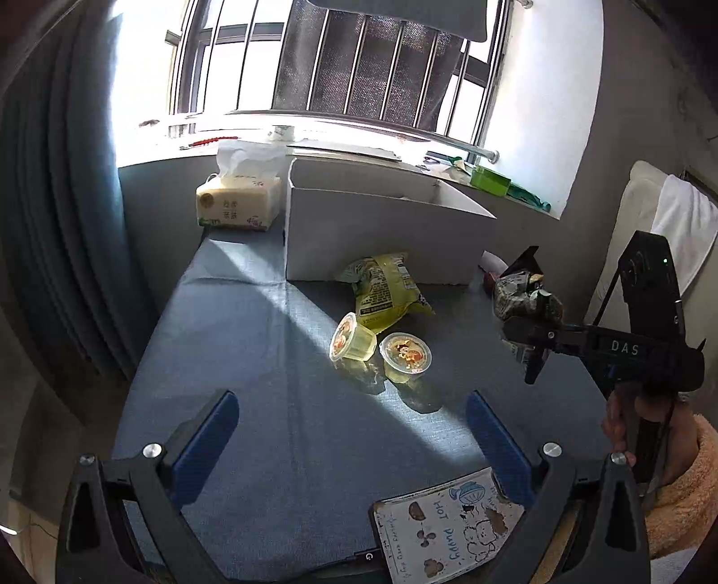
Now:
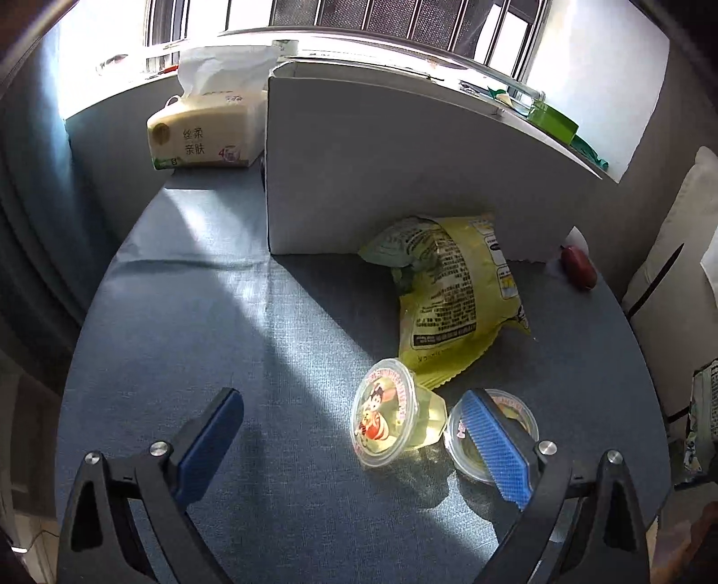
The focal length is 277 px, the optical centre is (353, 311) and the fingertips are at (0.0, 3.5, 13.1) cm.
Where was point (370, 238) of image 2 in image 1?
[341, 270]
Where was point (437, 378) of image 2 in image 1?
[374, 330]
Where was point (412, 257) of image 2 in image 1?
[359, 275]
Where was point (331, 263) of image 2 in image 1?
[320, 285]
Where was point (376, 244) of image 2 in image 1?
[342, 271]
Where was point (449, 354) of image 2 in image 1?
[380, 319]
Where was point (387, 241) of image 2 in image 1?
[347, 269]
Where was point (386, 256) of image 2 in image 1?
[347, 276]
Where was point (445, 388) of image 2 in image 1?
[379, 334]
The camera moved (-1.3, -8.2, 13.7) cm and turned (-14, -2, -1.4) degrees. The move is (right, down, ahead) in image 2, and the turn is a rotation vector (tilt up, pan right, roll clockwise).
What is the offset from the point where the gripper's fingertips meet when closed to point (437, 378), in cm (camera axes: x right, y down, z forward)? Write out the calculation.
Match in image 1: (374, 330)
Lens distortion: small
With the camera's turn undone = (374, 330) rotated by (14, 2, 1.4) degrees = (385, 262)
Disparity in y = 262 - 378 = -116 px
Pixels from centre = 262 - 311 = -49 px
Depth = (focal length · move down - pixels from centre · move ahead) / disparity = (277 · (-8.2) - (-49) · 13.7) / (-116) = (-2271.4 - (-671.3)) / (-116) = -1600.1 / (-116) = 13.8 cm
Right of the camera ≈ 4.4 cm
Down from the camera ≈ 3.5 cm
From the fingertips = (right, down, depth) - fingertips = (4.4, 3.5, 13.8) - (0.0, 3.5, 13.1) = (4.4, 0.0, 0.7) cm
Would the fingertips close on that exact spot? maybe
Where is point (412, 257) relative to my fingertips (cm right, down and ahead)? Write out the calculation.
Match in image 1: (359, 275)
Lens distortion: small
With the camera's turn undone = (359, 275) rotated by (14, 2, 1.4) degrees = (371, 203)
Disparity in y = 203 - 257 = -54 px
Pixels from centre = 203 - 311 = -108 px
Depth = (focal length · move down - pixels from centre · move ahead) / disparity = (277 · (-8.2) - (-108) · 13.7) / (-54) = (-2271.4 - (-1479.6)) / (-54) = -791.8 / (-54) = 14.7 cm
Right of the camera = (x - centre x) · depth / focal length = (412 - 353) · 14.7 / 277 = 3.1 cm
Down from the camera = (y - centre y) · depth / focal length = (257 - 311) · 14.7 / 277 = -2.9 cm
From the fingertips = (right, down, depth) - fingertips = (3.1, -2.9, 14.7) - (0.0, 3.5, 13.1) = (3.1, -6.4, 1.6) cm
Would the fingertips close on that exact spot? no
